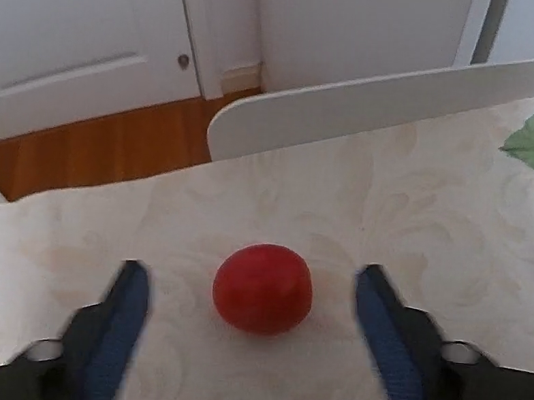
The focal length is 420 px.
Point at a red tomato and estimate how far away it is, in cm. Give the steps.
Location: (262, 292)
Edge pixels: (212, 290), (312, 290)
Apparent size = 312 − 212 = 100 px
Actual size ≈ 3.2 cm
Depth = focal length × actual size ÷ apparent size = 420 × 3.2 ÷ 100 = 13.4 cm
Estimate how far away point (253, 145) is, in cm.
17.7
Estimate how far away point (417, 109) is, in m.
0.180
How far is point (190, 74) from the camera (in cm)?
121.1
